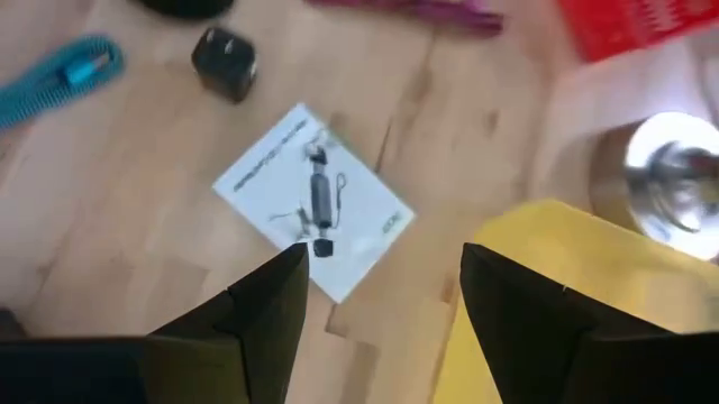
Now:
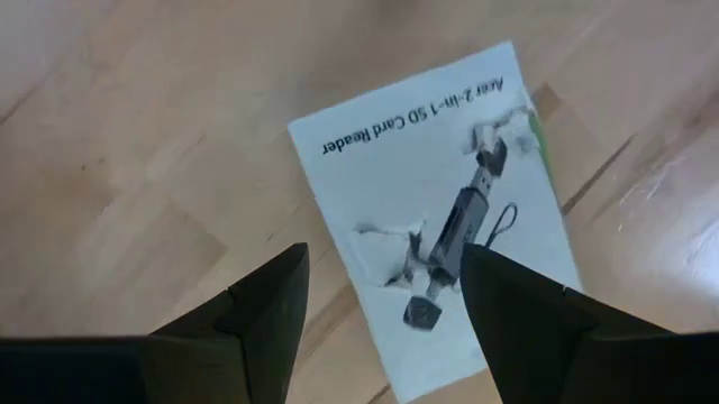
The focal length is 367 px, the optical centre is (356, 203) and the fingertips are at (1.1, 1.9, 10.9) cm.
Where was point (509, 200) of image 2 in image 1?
[337, 171]
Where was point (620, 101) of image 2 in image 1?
[375, 103]
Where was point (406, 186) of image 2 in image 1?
[283, 188]
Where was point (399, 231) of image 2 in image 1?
[291, 211]
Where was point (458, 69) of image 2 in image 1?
[282, 124]
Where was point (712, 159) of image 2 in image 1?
[437, 112]
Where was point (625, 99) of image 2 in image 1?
[376, 101]
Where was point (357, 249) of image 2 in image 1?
[274, 229]
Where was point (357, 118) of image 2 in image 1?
[244, 167]
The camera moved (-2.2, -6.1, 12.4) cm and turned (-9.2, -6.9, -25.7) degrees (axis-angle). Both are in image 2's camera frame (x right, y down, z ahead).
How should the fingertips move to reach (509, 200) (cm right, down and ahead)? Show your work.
In image 1: (337, 171)
Lens distortion: small
With the camera's turn undone = (337, 171) rotated by (9.2, 6.9, 25.7) degrees = (410, 117)
Parallax in x = 410 - 509 = -99 px
Pixels from centre = 410 - 356 = 54 px
Depth = (focal length * move right - pixels from centre * move ahead) / parallax = (367 * (-2.2) - 54 * 12.4) / (-99) = (-807.4 - 669.6) / (-99) = -1477 / (-99) = 14.9 cm
Right of the camera = (x - centre x) * depth / focal length = (509 - 356) * 14.9 / 367 = 6.2 cm
Down from the camera = (y - centre y) * depth / focal length = (200 - 203) * 14.9 / 367 = -0.1 cm
From the fingertips = (right, down, depth) - fingertips = (6.2, -0.1, 14.9) - (1.1, 1.9, 10.9) = (5.1, -2.0, 4.0) cm
Between the fingers? no
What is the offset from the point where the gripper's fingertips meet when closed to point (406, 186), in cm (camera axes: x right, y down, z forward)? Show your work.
In image 1: (283, 188)
Lens distortion: small
With the camera's turn undone = (283, 188) rotated by (9.2, 6.9, 25.7) degrees = (352, 110)
Parallax in y = 110 - 186 = -76 px
Pixels from centre = 110 - 203 = -93 px
Depth = (focal length * move down - pixels from centre * move ahead) / parallax = (367 * (-6.1) - (-93) * 12.4) / (-76) = (-2238.7 - (-1153.2)) / (-76) = -1085.5 / (-76) = 14.3 cm
Right of the camera = (x - centre x) * depth / focal length = (406 - 356) * 14.3 / 367 = 1.9 cm
Down from the camera = (y - centre y) * depth / focal length = (186 - 203) * 14.3 / 367 = -0.7 cm
From the fingertips = (right, down, depth) - fingertips = (1.9, -0.7, 14.3) - (1.1, 1.9, 10.9) = (0.8, -2.6, 3.4) cm
Between the fingers? no
